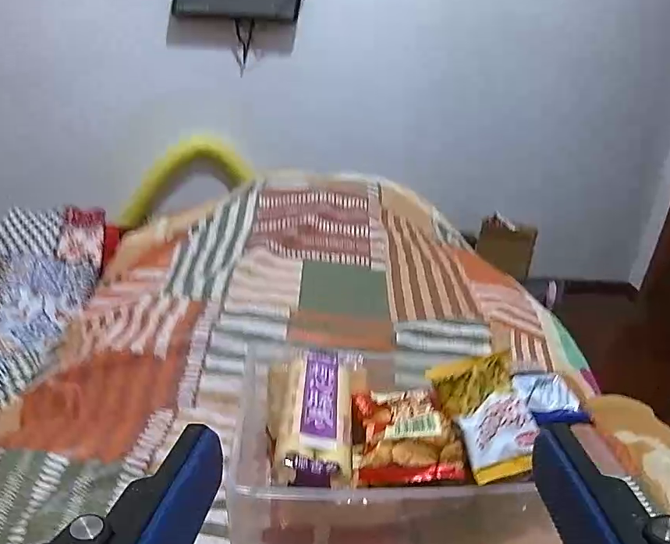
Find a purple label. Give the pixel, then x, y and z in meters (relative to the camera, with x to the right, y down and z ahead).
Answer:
(317,416), at (-0.012, 0.086, 0.279)

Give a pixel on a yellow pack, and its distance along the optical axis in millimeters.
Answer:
(469,383), 280 millimeters

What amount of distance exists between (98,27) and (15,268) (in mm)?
901

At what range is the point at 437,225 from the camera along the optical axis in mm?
883

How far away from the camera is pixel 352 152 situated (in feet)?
5.443

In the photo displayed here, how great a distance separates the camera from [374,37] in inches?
58.50

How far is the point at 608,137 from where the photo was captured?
5.974 feet

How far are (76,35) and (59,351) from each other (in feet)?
4.127

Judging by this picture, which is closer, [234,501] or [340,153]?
[234,501]

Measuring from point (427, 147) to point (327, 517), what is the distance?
161.8cm

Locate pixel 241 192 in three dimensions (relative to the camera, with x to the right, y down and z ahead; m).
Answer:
(-0.158, -0.134, 0.792)

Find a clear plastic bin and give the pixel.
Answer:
(378, 521)

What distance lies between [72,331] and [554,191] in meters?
1.905

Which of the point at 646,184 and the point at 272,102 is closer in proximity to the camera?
the point at 272,102

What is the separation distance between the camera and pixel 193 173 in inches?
61.02

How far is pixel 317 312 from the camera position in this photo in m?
0.556

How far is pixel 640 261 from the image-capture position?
214.4 cm

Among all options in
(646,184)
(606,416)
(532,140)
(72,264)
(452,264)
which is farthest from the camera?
(646,184)

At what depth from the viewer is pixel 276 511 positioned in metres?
0.235

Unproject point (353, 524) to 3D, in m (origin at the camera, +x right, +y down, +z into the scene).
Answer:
(0.008, 0.144, 0.247)
